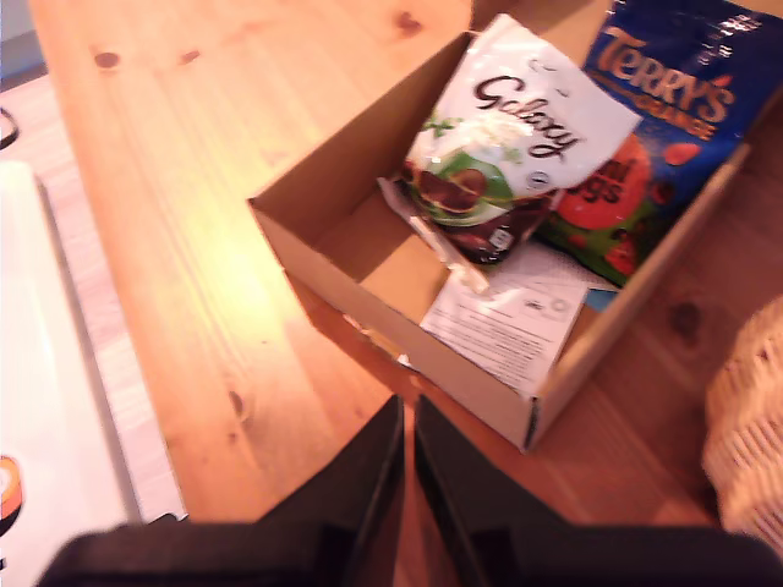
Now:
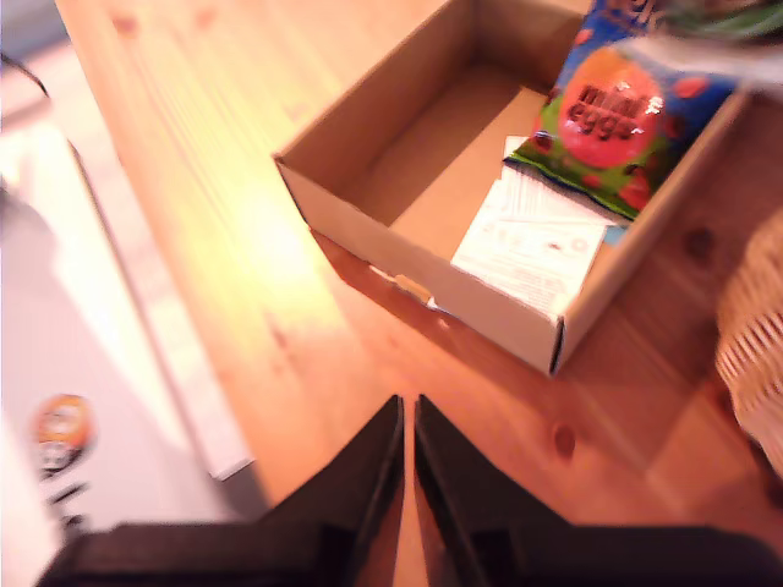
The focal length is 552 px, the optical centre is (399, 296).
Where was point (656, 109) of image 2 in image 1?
[645, 175]
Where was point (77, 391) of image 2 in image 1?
[10, 451]
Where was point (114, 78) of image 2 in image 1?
[89, 113]
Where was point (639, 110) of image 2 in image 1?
[627, 174]
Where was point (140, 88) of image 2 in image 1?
[114, 124]
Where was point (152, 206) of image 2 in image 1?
[113, 248]
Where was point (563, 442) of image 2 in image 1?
hidden
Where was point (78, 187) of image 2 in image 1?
[38, 225]
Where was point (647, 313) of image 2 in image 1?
[632, 390]
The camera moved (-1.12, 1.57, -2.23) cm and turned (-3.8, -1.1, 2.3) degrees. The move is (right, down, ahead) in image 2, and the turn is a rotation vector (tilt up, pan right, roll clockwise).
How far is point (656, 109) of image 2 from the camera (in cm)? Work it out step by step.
In image 1: (645, 175)
Lens distortion: small
Without the rotation = (645, 175) rotated by (3.8, 1.1, -2.3) degrees = (656, 124)
Parallax in y = 124 − 109 = 15 px
Pixels from centre = 124 − 296 = -172 px
Depth = (focal length × move down − pixels from centre × move ahead) ÷ parallax = (552 × 1.57 − (-172) × (-2.23)) ÷ 15 = (866.64 − 383.56) ÷ 15 = 483.08 ÷ 15 = 32.2 cm
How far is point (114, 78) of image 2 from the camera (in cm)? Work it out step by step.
In image 1: (89, 113)
Lens distortion: small
Without the rotation = (89, 113) rotated by (3.8, 1.1, -2.3) degrees = (88, 86)
Parallax in x = 88 − 114 = -26 px
Pixels from centre = 88 − 399 = -311 px
Depth = (focal length × move right − pixels from centre × move ahead) ÷ parallax = (552 × (-1.12) − (-311) × (-2.23)) ÷ (-26) = (-618.24 − 693.53) ÷ (-26) = -1311.77 ÷ (-26) = 50.5 cm
